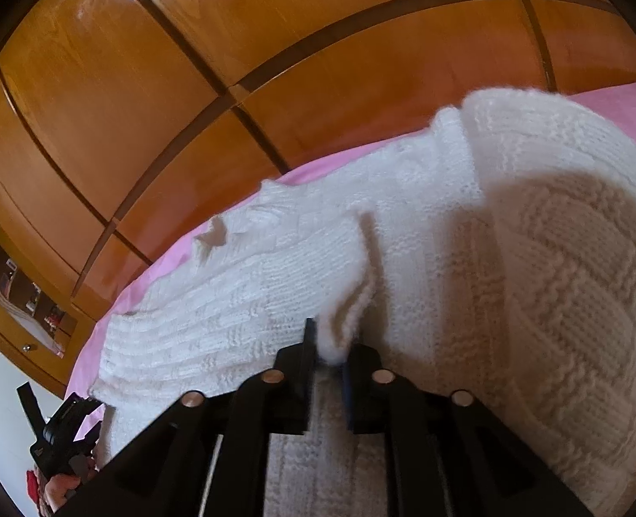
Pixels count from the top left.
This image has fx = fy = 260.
**Question:** As seen in the photo, which lies farther from the camera: the spot at pixel 312,153 or the spot at pixel 354,421?
**Answer:** the spot at pixel 312,153

**Question:** Estimate how far from the lens the spot at pixel 245,415 is.
**Answer:** about 0.062 m

**Question:** Could you estimate how far the spot at pixel 297,141 is from the camera?
**Answer:** about 0.307 m

**Question:** what depth is the spot at pixel 324,148 at
**Answer:** about 0.312 m

**Question:** Is the spot at pixel 387,88 in excess of 0.1 m from the lens? (yes/no)
**Answer:** yes

**Question:** Distance of the spot at pixel 297,141 relative to the spot at pixel 312,153?
**Answer:** about 0.025 m

**Question:** Does the spot at pixel 326,51 sit beyond the 0.4 m mark from the camera? (yes/no)
**Answer:** no

